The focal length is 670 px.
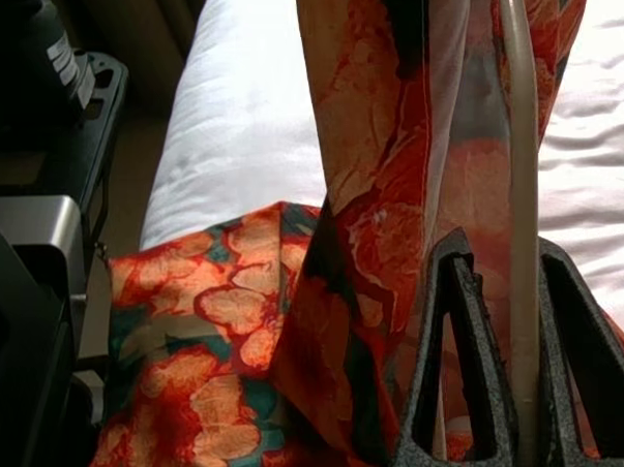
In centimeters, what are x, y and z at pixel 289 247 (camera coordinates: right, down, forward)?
(-1.4, 1.0, 49.5)

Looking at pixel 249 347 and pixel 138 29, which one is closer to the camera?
pixel 249 347

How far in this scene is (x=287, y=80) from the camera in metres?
0.67

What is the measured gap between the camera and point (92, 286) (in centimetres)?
61.6

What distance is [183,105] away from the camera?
0.70 m

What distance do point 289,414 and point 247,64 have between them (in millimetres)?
412

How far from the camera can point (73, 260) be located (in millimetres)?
564

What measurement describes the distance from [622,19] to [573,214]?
0.920 feet

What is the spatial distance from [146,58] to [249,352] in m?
1.31

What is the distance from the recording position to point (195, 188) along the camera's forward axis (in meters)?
0.59

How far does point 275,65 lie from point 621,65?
33.3cm

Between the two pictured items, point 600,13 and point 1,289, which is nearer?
point 1,289

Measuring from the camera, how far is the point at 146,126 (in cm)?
168.5

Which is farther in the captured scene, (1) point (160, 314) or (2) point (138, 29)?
(2) point (138, 29)

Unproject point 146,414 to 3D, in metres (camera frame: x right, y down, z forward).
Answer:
(-0.099, 0.113, 0.433)

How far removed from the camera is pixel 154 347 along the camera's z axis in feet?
1.49

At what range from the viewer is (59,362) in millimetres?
521
